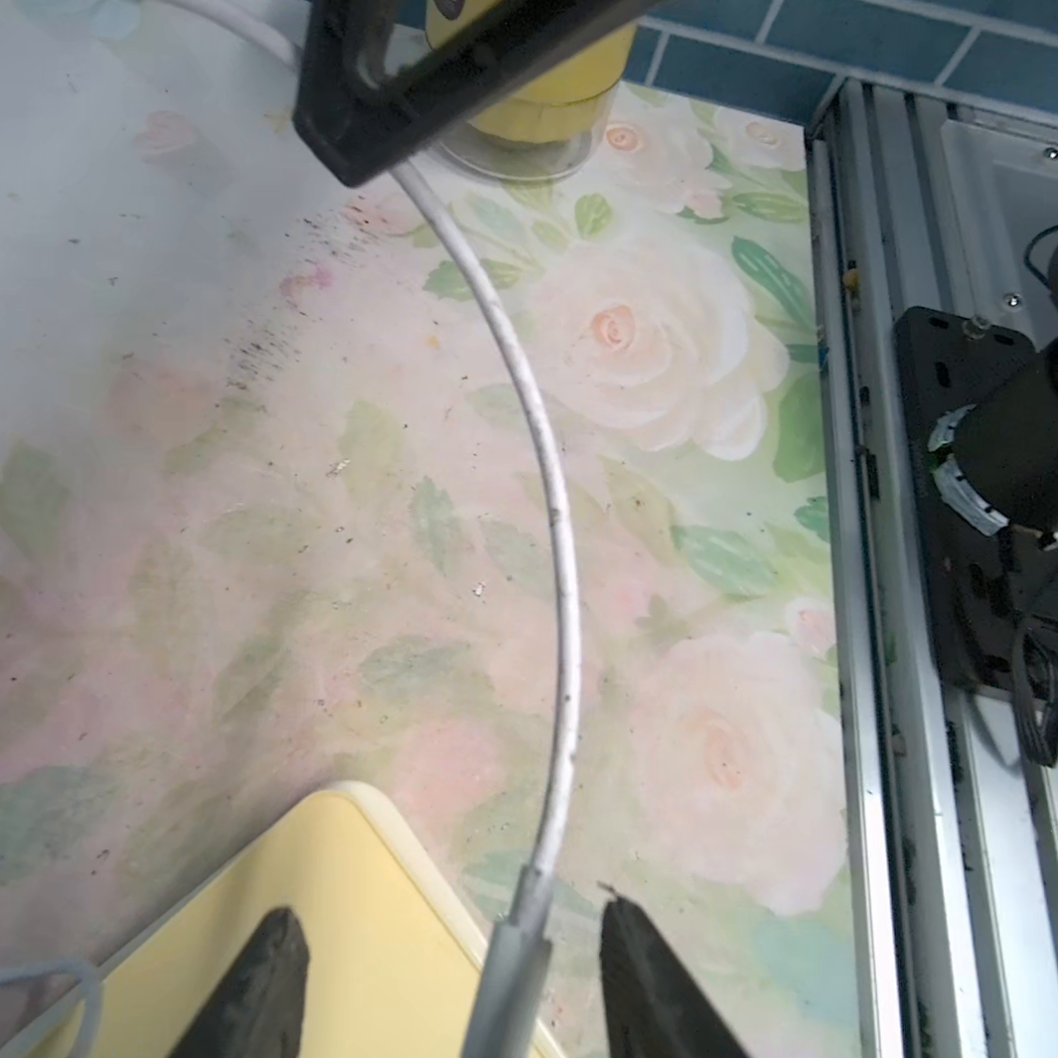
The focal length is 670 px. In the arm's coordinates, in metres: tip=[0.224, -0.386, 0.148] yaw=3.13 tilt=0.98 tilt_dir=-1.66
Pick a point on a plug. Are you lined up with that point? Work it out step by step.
Plug: pixel (509, 981)
Going straight down, the gripper lands at: (409, 919)
Error right in the picture ~ 0.007 m
Error up in the picture ~ -0.008 m
Picture right, in the arm's axes = (cos(yaw), sin(yaw)) = (cos(3.13), sin(3.13)) = (-1.000, 0.012)
Picture up, in the arm's axes = (-sin(yaw), cos(yaw)) = (-0.012, -1.000)
Move = error right * picture right + error up * picture up = 0.007 * (-1.000, 0.012) + (-0.008) * (-0.012, -1.000) = (-0.007, 0.008) m
Target = tip + move = (0.224, -0.386) + (-0.007, 0.008) = (0.217, -0.378) m
Length of the move = sqrt((-0.007)**2 + 0.008**2) = 0.011 m
Lined up (within 0.02 m)? 0.011 < 0.02, so yes
